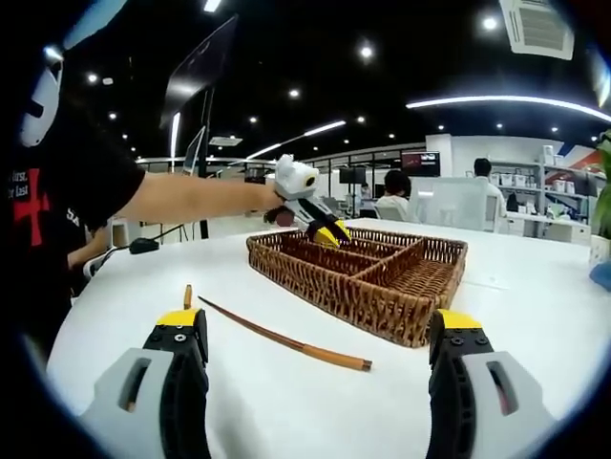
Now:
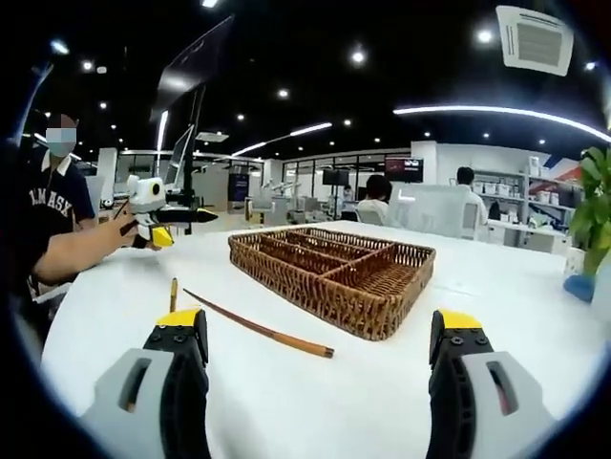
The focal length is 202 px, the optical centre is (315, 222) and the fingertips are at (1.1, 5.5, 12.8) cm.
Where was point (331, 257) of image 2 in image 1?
[360, 256]
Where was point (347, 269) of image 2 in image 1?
[379, 268]
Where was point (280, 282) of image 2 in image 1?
[305, 286]
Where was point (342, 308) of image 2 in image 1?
[378, 313]
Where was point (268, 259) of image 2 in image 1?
[292, 261]
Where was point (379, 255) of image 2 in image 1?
[409, 252]
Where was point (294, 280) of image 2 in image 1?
[322, 283]
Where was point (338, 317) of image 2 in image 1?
[374, 323]
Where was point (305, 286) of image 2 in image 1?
[336, 289]
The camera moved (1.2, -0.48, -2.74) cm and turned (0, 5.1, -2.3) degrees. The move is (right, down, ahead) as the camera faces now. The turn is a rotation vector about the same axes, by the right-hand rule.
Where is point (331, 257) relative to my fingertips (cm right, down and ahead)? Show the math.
In image 1: (360, 256)
Lens distortion: small
Without the rotation = (360, 256) rotated by (0, -5.1, 2.3) degrees = (340, 257)
Shift in x = 340 − 331 = 9 px, too small to triangulate
Depth by eye ≈ 31.0 cm
Right of the camera ≈ 2.6 cm
Down from the camera ≈ 5.5 cm
Offset = (right, down, depth) − fingertips = (2.6, 5.5, 31.0) − (1.1, 5.5, 12.8) = (1.5, 0.0, 18.2) cm
Between the fingers? no
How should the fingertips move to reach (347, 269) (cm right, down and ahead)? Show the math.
In image 1: (379, 268)
Lens distortion: too large to triangulate
Depth by eye ≈ 27.0 cm
Right of the camera ≈ 4.4 cm
Down from the camera ≈ 6.4 cm
Offset = (right, down, depth) − fingertips = (4.4, 6.4, 27.0) − (1.1, 5.5, 12.8) = (3.3, 0.9, 14.2) cm
Between the fingers? no
